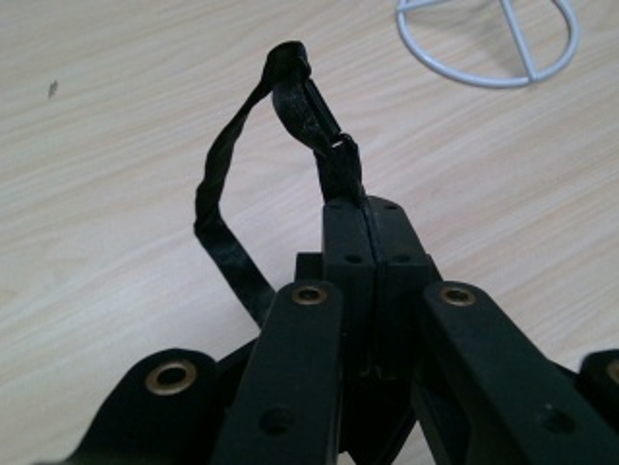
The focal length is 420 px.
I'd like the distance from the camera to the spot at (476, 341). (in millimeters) In camera coordinates, the spot at (476, 341) has a depth of 64 mm.
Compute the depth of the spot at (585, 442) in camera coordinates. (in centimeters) From the viewpoint of this photo, the spot at (585, 442) is 4.6 cm away.
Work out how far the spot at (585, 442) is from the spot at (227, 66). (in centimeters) The 3D distance between the spot at (585, 442) and the spot at (227, 66) comes to 32.1 cm.
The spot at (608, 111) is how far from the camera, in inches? The distance from the camera to the spot at (608, 111) is 11.2 in.
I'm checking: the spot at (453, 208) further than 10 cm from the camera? yes
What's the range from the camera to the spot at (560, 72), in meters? The spot at (560, 72) appears at a camera distance of 0.300 m.
